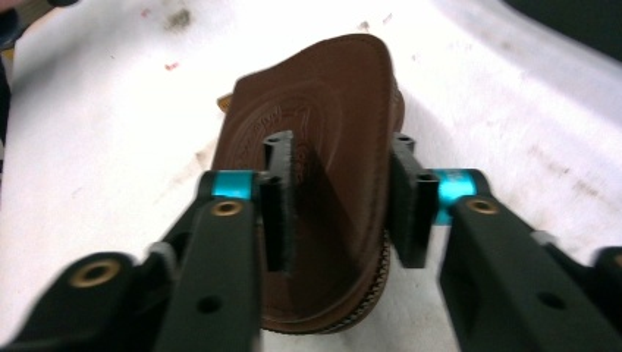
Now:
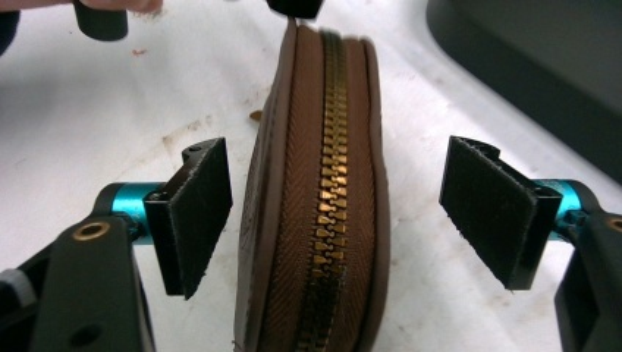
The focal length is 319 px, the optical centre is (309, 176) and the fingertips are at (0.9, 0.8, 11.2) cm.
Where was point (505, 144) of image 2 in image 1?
[611, 116]
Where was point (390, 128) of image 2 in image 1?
[446, 114]
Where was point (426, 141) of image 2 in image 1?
[494, 126]
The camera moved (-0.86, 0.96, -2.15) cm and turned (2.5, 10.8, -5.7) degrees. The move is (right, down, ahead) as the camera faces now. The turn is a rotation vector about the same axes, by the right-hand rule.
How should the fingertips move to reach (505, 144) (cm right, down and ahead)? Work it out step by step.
Same point in image 1: (611, 116)
Lens distortion: small
Without the rotation = (611, 116) rotated by (-2.5, -10.8, 5.7) degrees = (515, 161)
Disparity in y = 161 - 144 = 17 px
Pixels from centre = 161 - 176 = -15 px
Depth = (focal length * move down - pixels from centre * move ahead) / disparity = (319 * 0.96 - (-15) * (-2.15)) / 17 = (306.24 - 32.25) / 17 = 273.99 / 17 = 16.1 cm
Right of the camera = (x - centre x) * depth / focal length = (505 - 309) * 16.1 / 319 = 9.9 cm
Down from the camera = (y - centre y) * depth / focal length = (144 - 176) * 16.1 / 319 = -1.6 cm
From the fingertips = (right, down, depth) - fingertips = (9.9, -1.6, 16.1) - (0.9, 0.8, 11.2) = (9.0, -2.4, 4.9) cm
Between the fingers? no
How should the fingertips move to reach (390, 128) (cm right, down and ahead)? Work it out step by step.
Same point in image 1: (446, 114)
Lens distortion: small
Without the rotation = (446, 114) rotated by (-2.5, -10.8, 5.7) degrees = (383, 142)
Disparity in y = 142 - 128 = 14 px
Pixels from centre = 142 - 176 = -34 px
Depth = (focal length * move down - pixels from centre * move ahead) / disparity = (319 * 0.96 - (-34) * (-2.15)) / 14 = (306.24 - 73.1) / 14 = 233.14 / 14 = 16.7 cm
Right of the camera = (x - centre x) * depth / focal length = (390 - 309) * 16.7 / 319 = 4.2 cm
Down from the camera = (y - centre y) * depth / focal length = (128 - 176) * 16.7 / 319 = -2.5 cm
From the fingertips = (right, down, depth) - fingertips = (4.2, -2.5, 16.7) - (0.9, 0.8, 11.2) = (3.3, -3.3, 5.5) cm
Between the fingers? no
